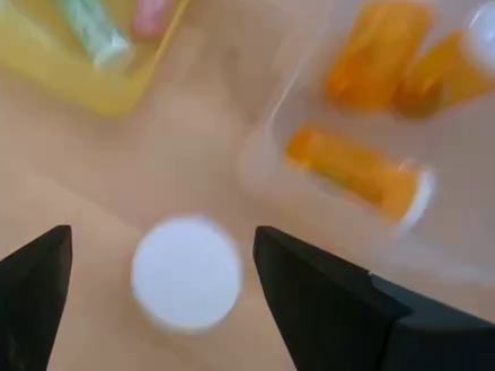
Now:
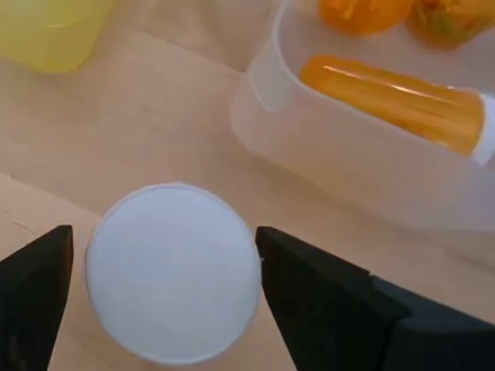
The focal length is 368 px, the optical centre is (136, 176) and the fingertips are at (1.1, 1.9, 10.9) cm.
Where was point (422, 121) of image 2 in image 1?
[370, 190]
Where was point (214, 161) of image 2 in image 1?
[225, 197]
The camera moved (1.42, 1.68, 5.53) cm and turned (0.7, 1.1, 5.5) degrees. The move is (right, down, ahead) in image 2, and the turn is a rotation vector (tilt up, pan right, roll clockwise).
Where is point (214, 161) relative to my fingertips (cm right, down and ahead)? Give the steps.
Same point in image 1: (225, 197)
Lens distortion: small
Without the rotation = (225, 197) rotated by (-0.7, -1.1, -5.5) degrees = (219, 193)
Parallax in y = 193 - 161 = 32 px
Pixels from centre = 193 - 176 = 17 px
Depth = (focal length * move down - pixels from centre * move ahead) / parallax = (368 * 1.68 - 17 * 5.53) / 32 = (618.24 - 94.01) / 32 = 524.23 / 32 = 16.4 cm
Right of the camera = (x - centre x) * depth / focal length = (214 - 136) * 16.4 / 368 = 3.5 cm
Down from the camera = (y - centre y) * depth / focal length = (161 - 176) * 16.4 / 368 = -0.7 cm
Offset = (right, down, depth) - fingertips = (3.5, -0.7, 16.4) - (1.1, 1.9, 10.9) = (2.4, -2.6, 5.5) cm
Is that point where the fingertips would close? no
